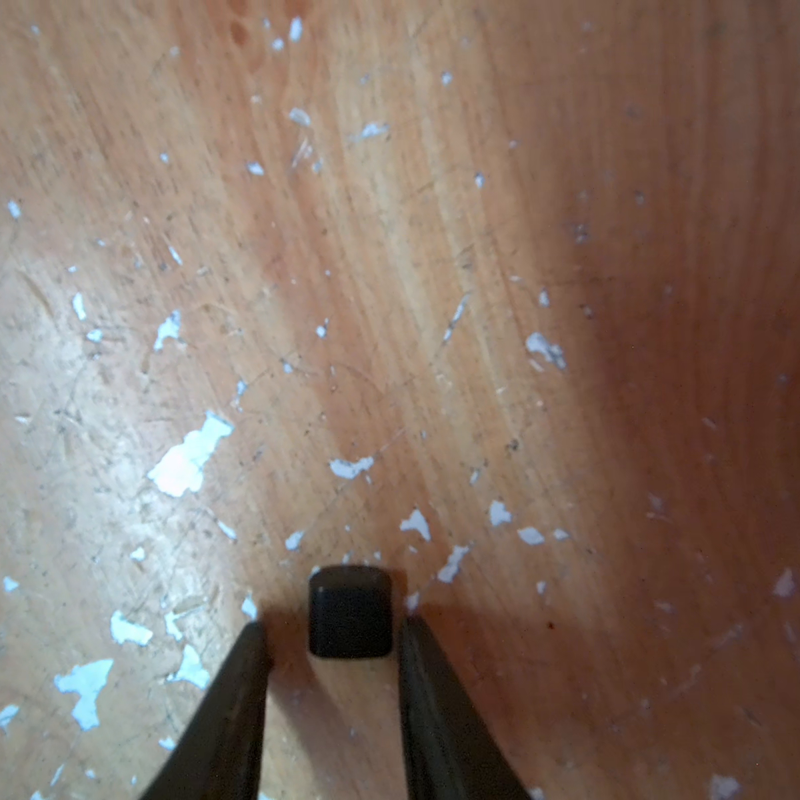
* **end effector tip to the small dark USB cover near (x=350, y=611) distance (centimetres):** 0.8
